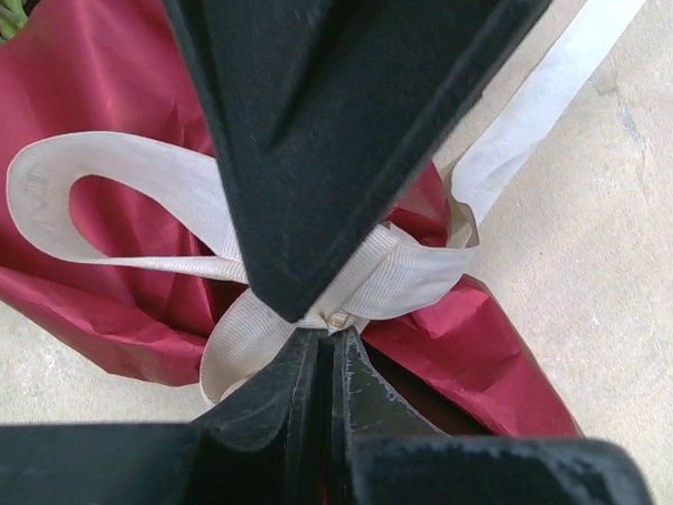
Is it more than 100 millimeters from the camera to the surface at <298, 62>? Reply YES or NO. NO
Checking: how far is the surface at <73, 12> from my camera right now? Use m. The camera is separated from the surface at <73, 12> by 0.144 meters.
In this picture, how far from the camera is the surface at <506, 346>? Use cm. The z-distance from the camera to the surface at <506, 346> is 15.7 centimeters.
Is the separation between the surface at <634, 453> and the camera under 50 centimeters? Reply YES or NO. YES
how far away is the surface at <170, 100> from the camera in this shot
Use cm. The range from the camera to the surface at <170, 100> is 15.5 centimeters.
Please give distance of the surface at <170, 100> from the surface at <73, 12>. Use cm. The distance of the surface at <170, 100> from the surface at <73, 12> is about 3.5 centimeters.
